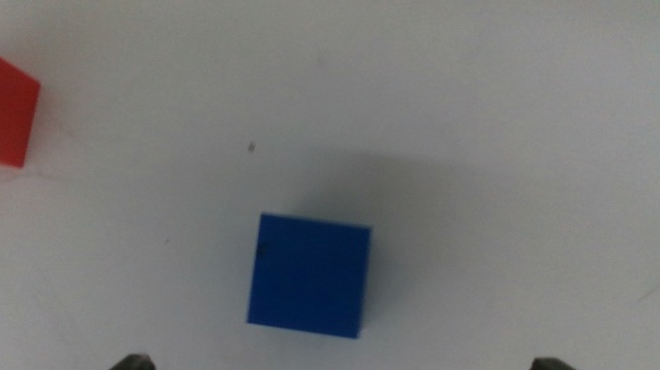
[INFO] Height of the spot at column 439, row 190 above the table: 0.00 m
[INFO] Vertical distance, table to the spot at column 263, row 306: 0.06 m
